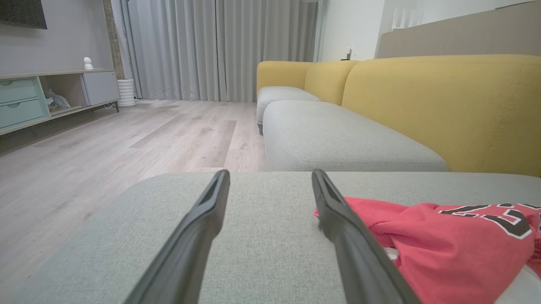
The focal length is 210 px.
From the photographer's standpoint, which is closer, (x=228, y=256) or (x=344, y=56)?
(x=228, y=256)

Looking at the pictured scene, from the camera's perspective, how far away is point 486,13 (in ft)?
2.736

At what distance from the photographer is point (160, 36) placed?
3.116 meters

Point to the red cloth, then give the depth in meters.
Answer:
[444, 241], 0.192 meters

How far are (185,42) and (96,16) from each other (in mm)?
1119

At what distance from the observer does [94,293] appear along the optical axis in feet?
0.649

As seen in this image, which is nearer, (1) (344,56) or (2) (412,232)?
(2) (412,232)

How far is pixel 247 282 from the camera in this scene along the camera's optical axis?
0.690ft

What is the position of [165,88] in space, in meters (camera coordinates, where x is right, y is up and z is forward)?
(-1.746, 1.221, 3.418)

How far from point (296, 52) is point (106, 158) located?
3.154m

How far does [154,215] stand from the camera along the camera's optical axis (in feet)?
1.013

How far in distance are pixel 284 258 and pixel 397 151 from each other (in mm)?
601

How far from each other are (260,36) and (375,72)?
2.654m

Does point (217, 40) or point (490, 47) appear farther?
point (217, 40)

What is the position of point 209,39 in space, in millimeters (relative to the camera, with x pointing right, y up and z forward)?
(-949, 1916, 3200)

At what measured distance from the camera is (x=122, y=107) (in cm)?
272.4

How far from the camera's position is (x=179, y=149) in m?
1.492

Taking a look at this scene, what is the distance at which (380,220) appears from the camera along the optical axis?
0.820ft
